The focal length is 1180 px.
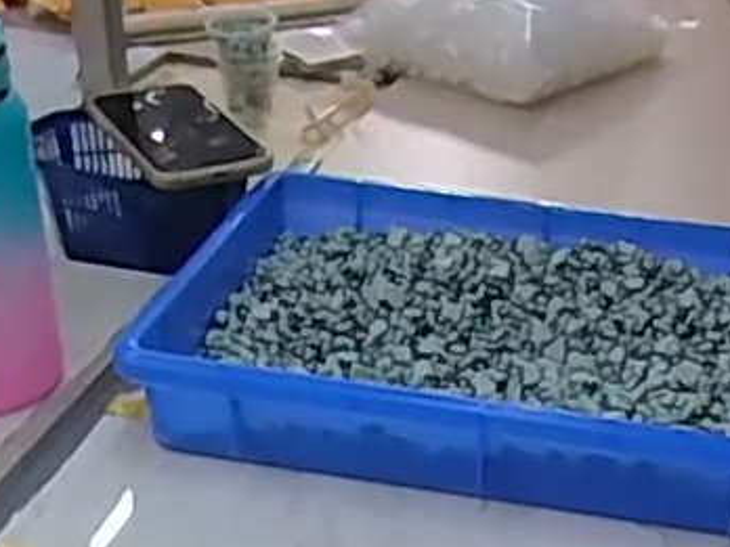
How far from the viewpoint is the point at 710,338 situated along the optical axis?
25.83 inches

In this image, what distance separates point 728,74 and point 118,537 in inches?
35.16

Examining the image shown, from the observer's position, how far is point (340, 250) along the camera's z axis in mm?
742

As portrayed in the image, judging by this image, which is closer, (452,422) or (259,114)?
(452,422)

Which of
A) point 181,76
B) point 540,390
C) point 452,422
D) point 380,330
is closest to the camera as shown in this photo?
point 452,422

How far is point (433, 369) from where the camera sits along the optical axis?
675 mm

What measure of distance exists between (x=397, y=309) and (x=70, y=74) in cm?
55.7

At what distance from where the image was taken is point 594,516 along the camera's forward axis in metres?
0.572

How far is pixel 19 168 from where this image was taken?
61.4 cm

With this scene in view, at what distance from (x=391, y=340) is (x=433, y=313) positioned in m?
0.032

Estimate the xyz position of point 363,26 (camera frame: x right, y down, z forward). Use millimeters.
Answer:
(3, -241, 1187)

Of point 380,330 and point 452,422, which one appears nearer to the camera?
point 452,422

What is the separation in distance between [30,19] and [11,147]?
0.744 m

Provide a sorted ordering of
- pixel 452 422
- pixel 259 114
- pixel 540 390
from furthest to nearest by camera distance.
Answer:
1. pixel 259 114
2. pixel 540 390
3. pixel 452 422

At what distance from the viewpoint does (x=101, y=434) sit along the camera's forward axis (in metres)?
0.631

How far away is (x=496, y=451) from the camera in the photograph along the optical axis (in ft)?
1.858

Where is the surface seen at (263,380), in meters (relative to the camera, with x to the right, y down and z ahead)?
(-0.047, 0.051, 0.572)

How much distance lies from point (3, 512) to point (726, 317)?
0.398 meters

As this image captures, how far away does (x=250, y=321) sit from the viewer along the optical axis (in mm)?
678

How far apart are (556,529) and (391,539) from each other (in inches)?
3.26

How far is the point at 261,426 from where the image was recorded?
1.956 feet

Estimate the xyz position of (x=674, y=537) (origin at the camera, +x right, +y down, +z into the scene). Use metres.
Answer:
(0.151, 0.129, 0.558)
